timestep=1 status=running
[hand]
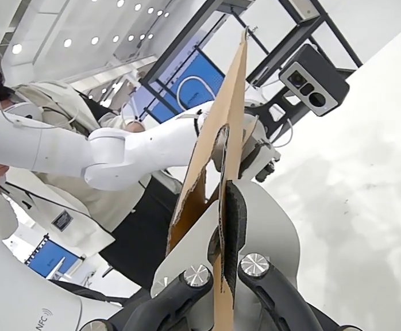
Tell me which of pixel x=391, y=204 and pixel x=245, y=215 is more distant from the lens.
Pixel x=391, y=204

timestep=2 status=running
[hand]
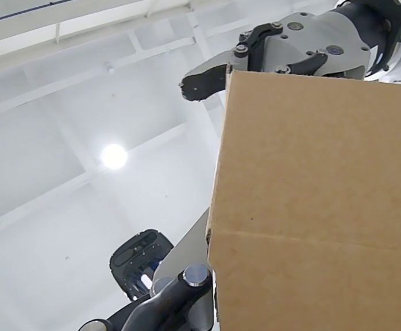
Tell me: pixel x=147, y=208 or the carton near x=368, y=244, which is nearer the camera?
The carton near x=368, y=244

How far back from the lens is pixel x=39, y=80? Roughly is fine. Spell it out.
Three hundred thirty-six centimetres

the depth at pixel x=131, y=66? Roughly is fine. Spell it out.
Three hundred fifty-nine centimetres

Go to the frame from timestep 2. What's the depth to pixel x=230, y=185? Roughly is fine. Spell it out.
Seven centimetres

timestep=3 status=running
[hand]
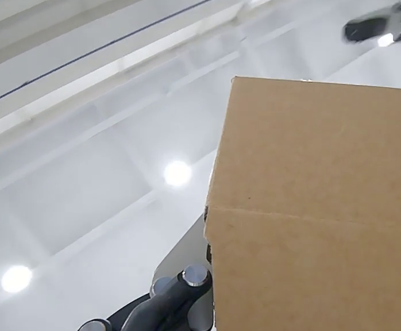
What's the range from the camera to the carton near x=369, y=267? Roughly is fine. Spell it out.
Five centimetres

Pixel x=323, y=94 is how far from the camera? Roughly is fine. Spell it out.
Ten centimetres

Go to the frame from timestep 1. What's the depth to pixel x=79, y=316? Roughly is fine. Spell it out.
Thirty-four centimetres

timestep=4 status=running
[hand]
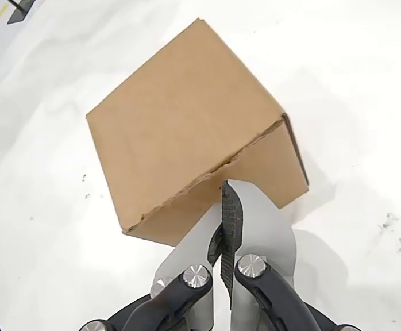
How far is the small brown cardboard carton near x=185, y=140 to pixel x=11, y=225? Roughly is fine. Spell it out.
Twenty-seven centimetres

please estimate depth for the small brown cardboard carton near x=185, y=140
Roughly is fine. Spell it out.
Twelve centimetres

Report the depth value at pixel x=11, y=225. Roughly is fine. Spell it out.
Thirty centimetres

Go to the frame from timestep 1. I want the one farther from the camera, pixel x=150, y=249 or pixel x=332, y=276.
Pixel x=150, y=249

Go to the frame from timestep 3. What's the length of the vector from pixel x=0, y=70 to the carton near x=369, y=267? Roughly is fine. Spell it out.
Four hundred six centimetres

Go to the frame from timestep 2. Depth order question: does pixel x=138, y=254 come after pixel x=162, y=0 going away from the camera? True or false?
False

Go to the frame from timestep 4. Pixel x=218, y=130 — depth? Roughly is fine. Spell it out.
Twelve centimetres

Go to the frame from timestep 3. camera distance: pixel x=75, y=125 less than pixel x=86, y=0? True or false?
False

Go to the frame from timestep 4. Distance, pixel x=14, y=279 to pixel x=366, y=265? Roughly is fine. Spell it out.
Thirty centimetres

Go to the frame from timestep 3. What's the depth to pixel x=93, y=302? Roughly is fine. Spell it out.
Three hundred seventy-two centimetres

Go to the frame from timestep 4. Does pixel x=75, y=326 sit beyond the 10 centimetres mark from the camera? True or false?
True

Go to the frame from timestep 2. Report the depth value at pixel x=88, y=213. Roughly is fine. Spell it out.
Three hundred fifty-nine centimetres

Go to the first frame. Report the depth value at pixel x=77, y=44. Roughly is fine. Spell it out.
Five hundred thirteen centimetres

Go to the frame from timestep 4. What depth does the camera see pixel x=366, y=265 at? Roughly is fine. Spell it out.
Thirteen centimetres

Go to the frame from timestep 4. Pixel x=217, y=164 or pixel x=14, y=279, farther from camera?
Pixel x=14, y=279

